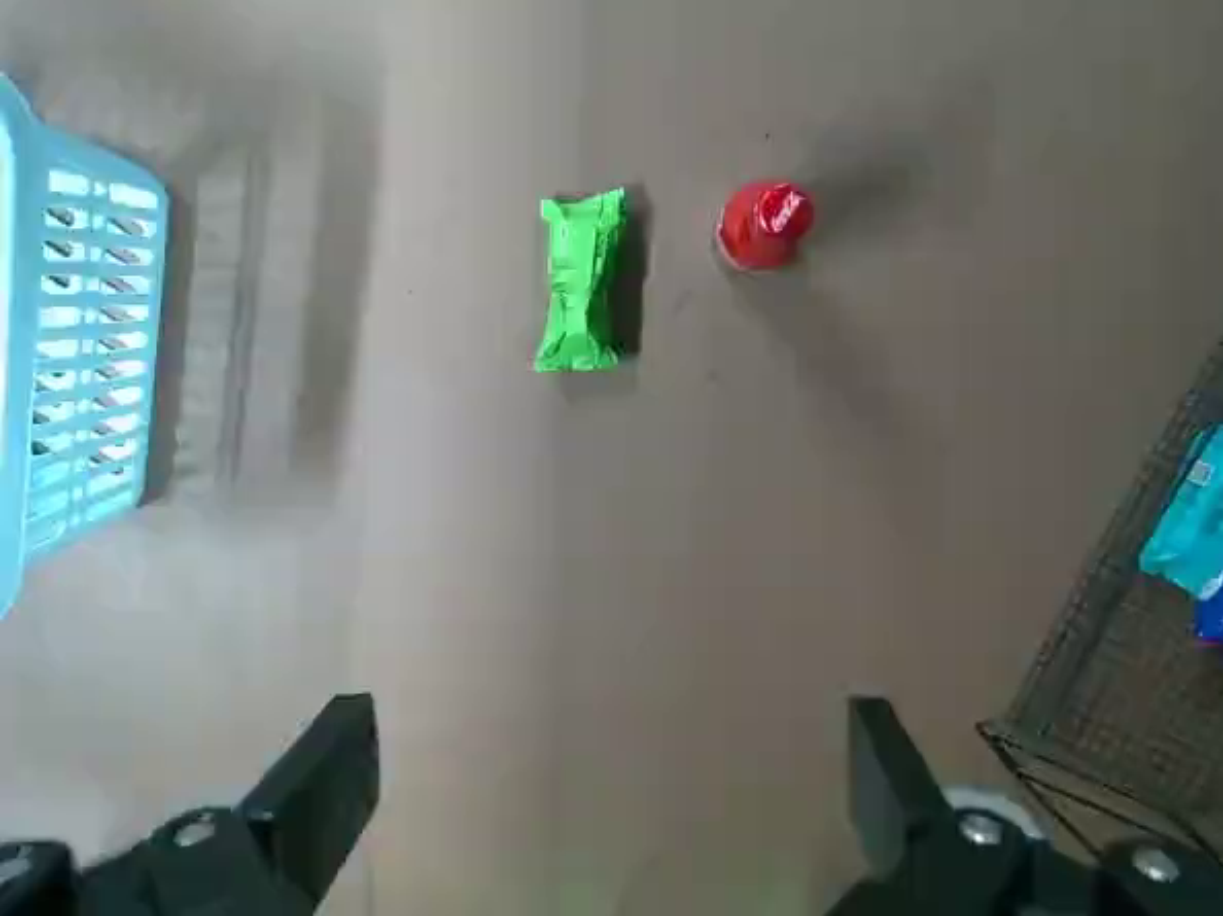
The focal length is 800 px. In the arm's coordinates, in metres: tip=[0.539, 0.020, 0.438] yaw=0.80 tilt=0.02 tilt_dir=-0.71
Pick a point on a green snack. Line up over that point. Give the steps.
Green snack: at (587, 225)
Going straight down, the gripper lands at: (651, 420)
Offset right in the image ≈ -0.042 m
Offset up in the image ≈ 0.138 m
Image right, in the arm's axes = (cos(yaw), sin(yaw)) = (cos(0.80), sin(0.80)) = (0.697, 0.717)
Image up, in the arm's axes = (-sin(yaw), cos(yaw)) = (-0.717, 0.697)
Move = offset right × image right + offset up × image up = -0.042 × (0.697, 0.717) + 0.138 × (-0.717, 0.697) = (-0.128, 0.066) m
New position = tip + move = (0.539, 0.020) + (-0.128, 0.066) = (0.411, 0.086) m
Distance to move = √((-0.128)² + 0.066²) = 0.144 m
Already lined up (within 0.02 m)? 0.144 ≥ 0.02, so no
